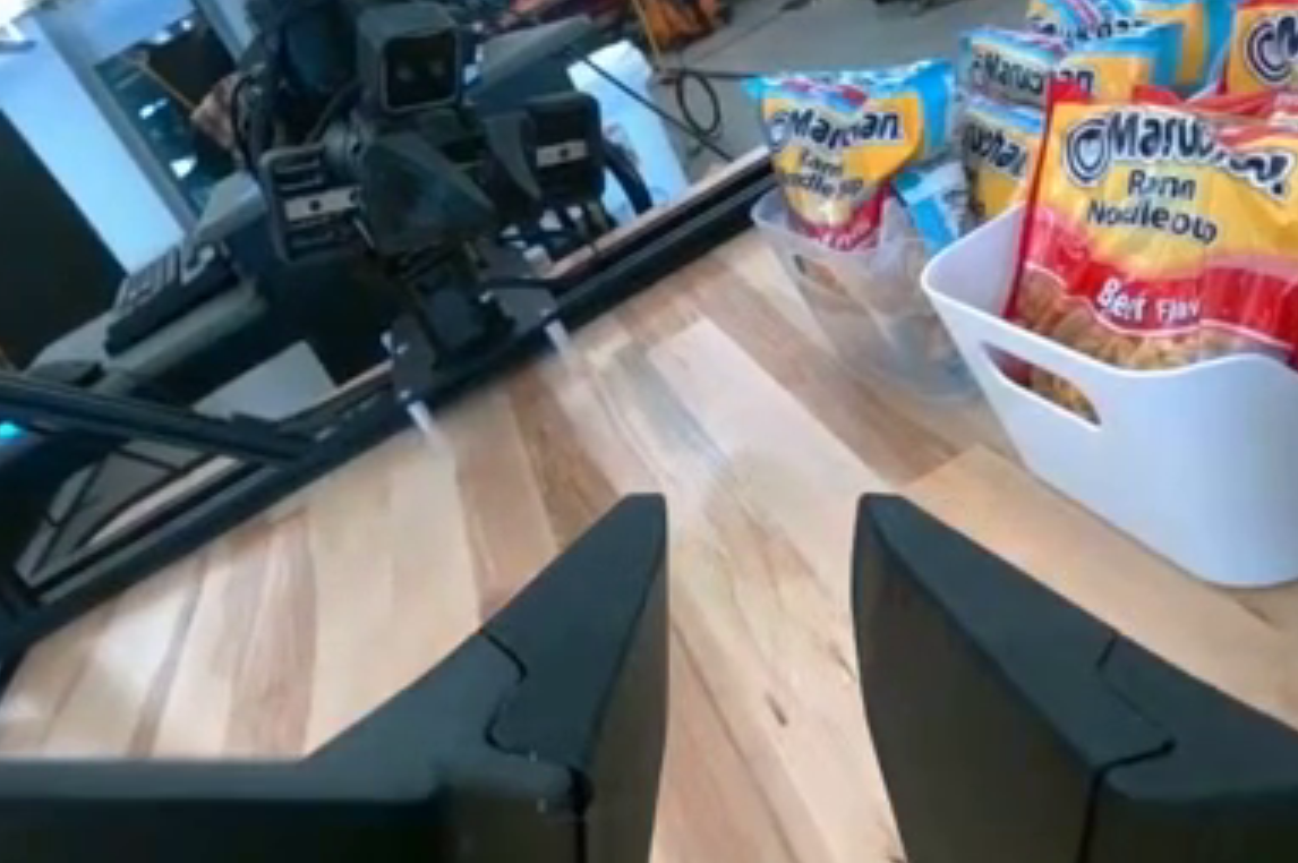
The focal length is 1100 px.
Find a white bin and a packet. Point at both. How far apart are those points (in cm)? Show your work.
White bin: pixel (1245, 463), depth ≈ 28.3 cm
Packet: pixel (854, 124), depth ≈ 45.2 cm
Offset across the image ≈ 14.2 cm
Depth offset = 45.2 - 28.3 = 16.9 cm
Distance = sqrt(offset across the image^2 + depth offset^2) = sqrt(14.2^2 + 16.9^2) = 22.1 cm
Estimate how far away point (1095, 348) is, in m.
0.340
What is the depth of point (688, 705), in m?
0.351
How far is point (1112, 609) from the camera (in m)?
0.306
